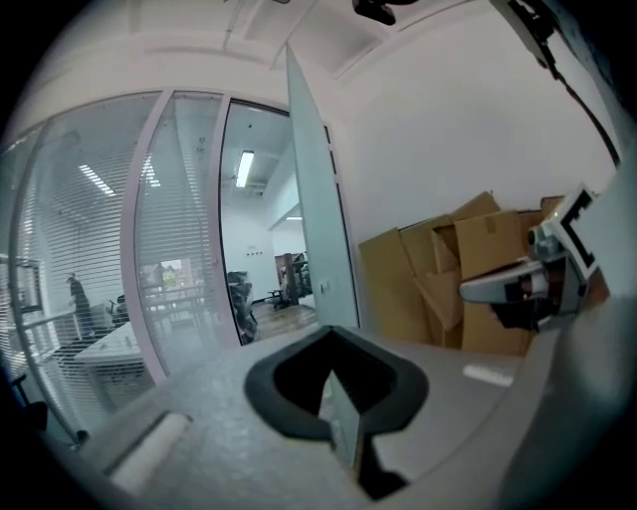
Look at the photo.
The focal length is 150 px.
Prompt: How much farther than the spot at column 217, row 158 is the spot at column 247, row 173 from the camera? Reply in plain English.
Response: Along the optical axis, the spot at column 247, row 173 is offset behind the spot at column 217, row 158 by 185.4cm.

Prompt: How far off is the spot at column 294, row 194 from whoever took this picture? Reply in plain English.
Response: The picture puts the spot at column 294, row 194 at a depth of 262.6cm.

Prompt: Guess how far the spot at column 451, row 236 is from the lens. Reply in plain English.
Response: The spot at column 451, row 236 sits 58.0cm from the camera.

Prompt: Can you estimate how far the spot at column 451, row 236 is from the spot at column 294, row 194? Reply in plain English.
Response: The estimated distance from the spot at column 451, row 236 to the spot at column 294, row 194 is 253.5cm.

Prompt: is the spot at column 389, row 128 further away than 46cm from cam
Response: Yep.

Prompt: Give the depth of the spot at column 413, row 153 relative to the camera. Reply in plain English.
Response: The picture puts the spot at column 413, row 153 at a depth of 81.3cm.

